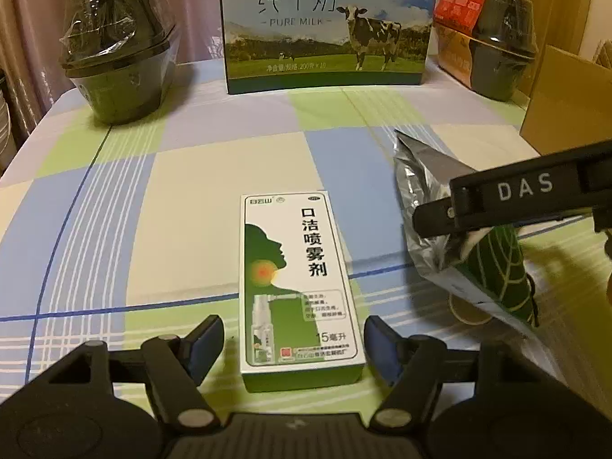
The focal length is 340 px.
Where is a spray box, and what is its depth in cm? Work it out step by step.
Pixel: (298, 287)
Edges: (239, 294), (350, 289)
Apparent size = sqrt((350 - 239)^2 + (294 - 289)^2) = 111 px
Real size: about 5.3 cm
Distance from the camera = focal length * real size / apparent size = 340 * 5.3 / 111 = 16.2 cm
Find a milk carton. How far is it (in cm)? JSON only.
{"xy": [325, 21], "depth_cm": 31.9}
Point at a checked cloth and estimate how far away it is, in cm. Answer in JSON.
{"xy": [194, 188], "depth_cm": 25.2}
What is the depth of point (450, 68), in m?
0.44
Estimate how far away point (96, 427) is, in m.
0.05
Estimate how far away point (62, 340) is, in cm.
16.3
